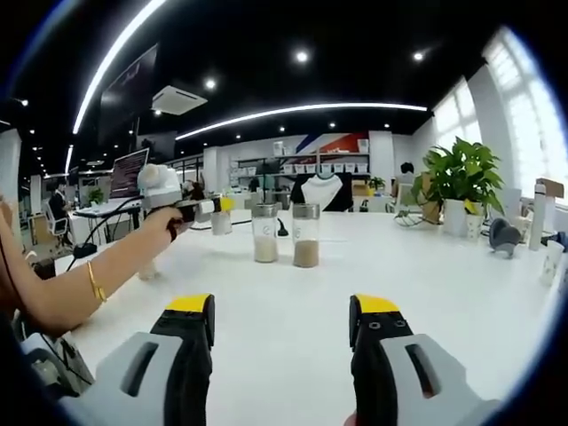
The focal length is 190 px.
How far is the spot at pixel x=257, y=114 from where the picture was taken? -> About 3.79m.
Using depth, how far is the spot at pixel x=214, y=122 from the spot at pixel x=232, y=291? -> About 5.01m.
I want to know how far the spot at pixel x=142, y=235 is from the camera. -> About 0.22m.
